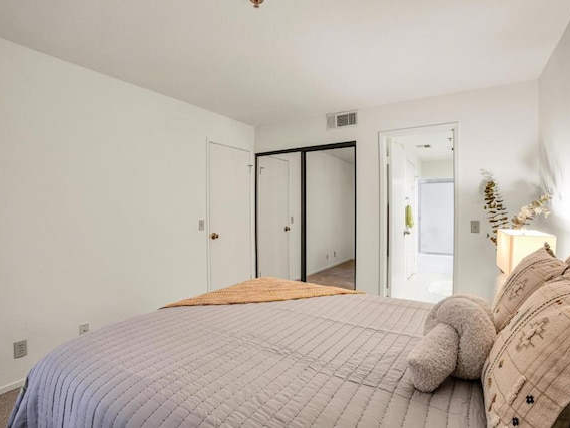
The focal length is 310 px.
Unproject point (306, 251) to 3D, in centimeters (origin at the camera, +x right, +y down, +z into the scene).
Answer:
(29, 50, 420)

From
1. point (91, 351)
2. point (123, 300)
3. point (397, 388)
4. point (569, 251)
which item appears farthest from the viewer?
point (123, 300)

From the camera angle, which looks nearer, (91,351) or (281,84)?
(91,351)

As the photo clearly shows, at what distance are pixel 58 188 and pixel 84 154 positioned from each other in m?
0.35

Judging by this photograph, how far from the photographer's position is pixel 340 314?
70.8 inches

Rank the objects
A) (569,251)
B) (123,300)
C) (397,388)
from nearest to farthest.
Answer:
(397,388), (569,251), (123,300)

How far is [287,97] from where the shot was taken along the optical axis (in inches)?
130

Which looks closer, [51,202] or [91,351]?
[91,351]

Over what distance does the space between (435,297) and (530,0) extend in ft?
10.9

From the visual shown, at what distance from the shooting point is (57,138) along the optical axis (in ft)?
8.12

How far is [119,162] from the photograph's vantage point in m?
2.88

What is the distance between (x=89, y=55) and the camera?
2401 millimetres

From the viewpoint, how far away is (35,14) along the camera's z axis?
190 cm

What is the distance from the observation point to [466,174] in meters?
3.04

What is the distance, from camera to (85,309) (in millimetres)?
2627

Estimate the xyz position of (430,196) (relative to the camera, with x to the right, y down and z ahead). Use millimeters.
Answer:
(2934, -344, 6252)

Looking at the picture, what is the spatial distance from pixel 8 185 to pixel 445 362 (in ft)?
9.21

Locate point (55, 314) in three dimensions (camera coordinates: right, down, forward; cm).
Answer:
(-176, 77, 246)

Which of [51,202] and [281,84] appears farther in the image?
[281,84]

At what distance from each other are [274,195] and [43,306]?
277cm

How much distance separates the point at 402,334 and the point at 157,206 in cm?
259

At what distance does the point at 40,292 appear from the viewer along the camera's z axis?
2386 millimetres

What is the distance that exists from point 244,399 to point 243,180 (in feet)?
11.3
